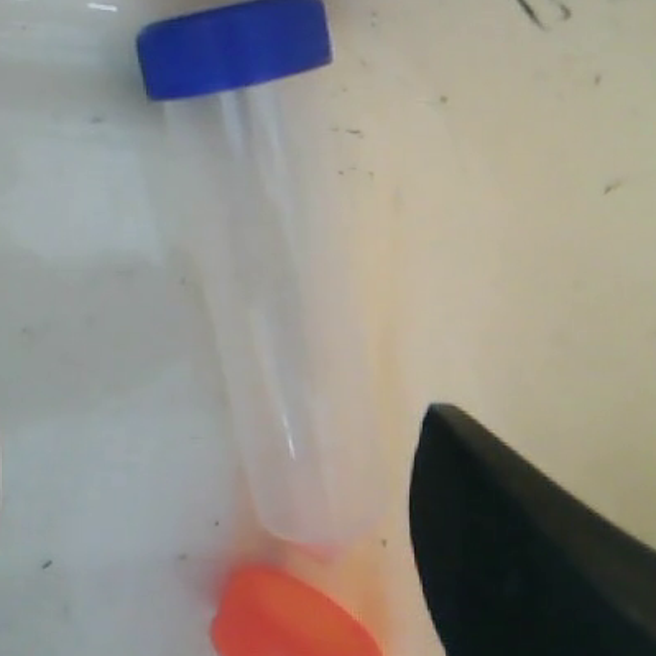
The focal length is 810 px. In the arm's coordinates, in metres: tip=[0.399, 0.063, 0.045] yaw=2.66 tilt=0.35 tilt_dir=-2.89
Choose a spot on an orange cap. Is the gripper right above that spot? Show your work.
Orange cap: at (291, 630)
Going straight down, the gripper lands at: (151, 375)
Gap right in the image ~ 0.025 m
Gap up in the image ~ -0.047 m
Image right, in the arm's axes = (cos(yaw), sin(yaw)) = (cos(2.66), sin(2.66)) = (-0.886, 0.463)
Image up, in the arm's axes = (-sin(yaw), cos(yaw)) = (-0.463, -0.886)
Move = gap right * image right + gap up * image up = 0.025 * (-0.886, 0.463) + (-0.047) * (-0.463, -0.886) = (0.000, 0.053) m
Target = tip + move = (0.399, 0.063) + (0.000, 0.053) = (0.399, 0.116) m
Distance to move = sqrt(0.000**2 + 0.053**2) = 0.053 m
Lined up (within 0.02 m)? 0.053 >= 0.02, so no
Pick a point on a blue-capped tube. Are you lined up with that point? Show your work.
Blue-capped tube: at (260, 362)
Going straight down, the gripper lands at: (151, 375)
Gap right in the image ~ 0.024 m
Gap up in the image ~ 0.001 m
Image right, in the arm's axes = (cos(yaw), sin(yaw)) = (cos(2.66), sin(2.66)) = (-0.886, 0.463)
Image up, in the arm's axes = (-sin(yaw), cos(yaw)) = (-0.463, -0.886)
Move = gap right * image right + gap up * image up = 0.024 * (-0.886, 0.463) + 0.001 * (-0.463, -0.886) = (-0.022, 0.010) m
Target = tip + move = (0.399, 0.063) + (-0.022, 0.010) = (0.377, 0.073) m
Distance to move = sqrt((-0.022)**2 + 0.010**2) = 0.024 m
Lined up (within 0.02 m)? 0.024 >= 0.02, so no
